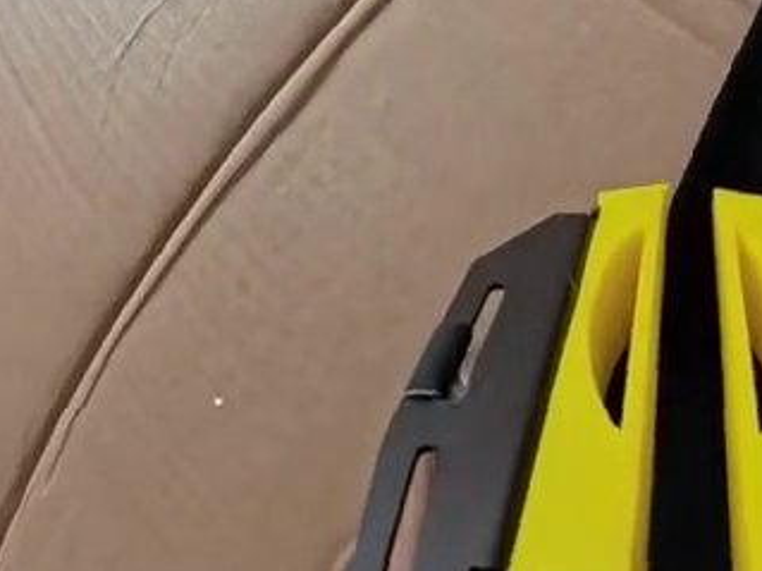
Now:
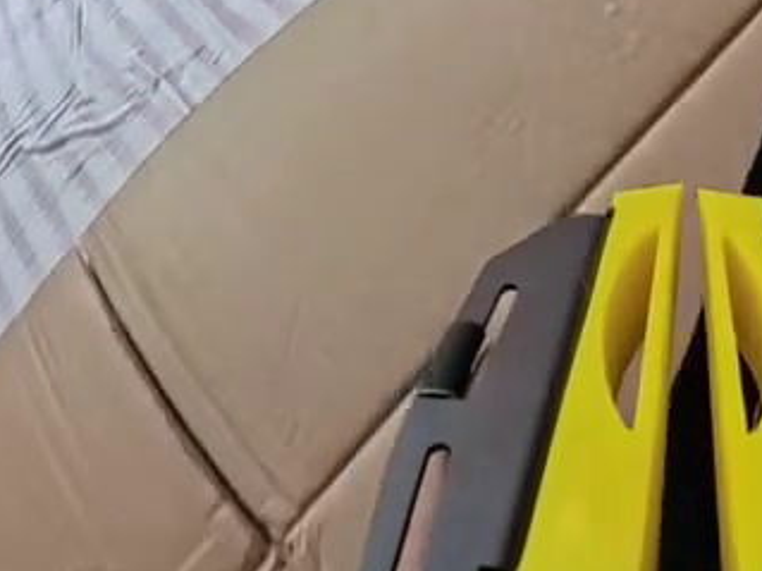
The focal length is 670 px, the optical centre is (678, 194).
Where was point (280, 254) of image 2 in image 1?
out of view
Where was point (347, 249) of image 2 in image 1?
out of view
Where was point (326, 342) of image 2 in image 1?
out of view
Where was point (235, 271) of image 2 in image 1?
out of view
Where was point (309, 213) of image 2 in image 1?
out of view
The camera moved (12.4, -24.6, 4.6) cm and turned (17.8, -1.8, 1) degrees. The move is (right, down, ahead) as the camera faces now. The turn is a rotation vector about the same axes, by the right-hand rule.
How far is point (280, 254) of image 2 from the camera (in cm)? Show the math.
Same point in image 1: out of view, so can't triangulate
Depth ≈ 36.1 cm
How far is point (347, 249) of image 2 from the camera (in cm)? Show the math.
Same point in image 1: out of view, so can't triangulate
Depth ≈ 36.1 cm
